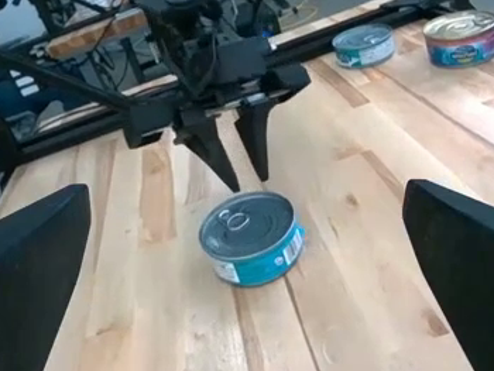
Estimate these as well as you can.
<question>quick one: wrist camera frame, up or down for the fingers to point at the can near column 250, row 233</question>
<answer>Down</answer>
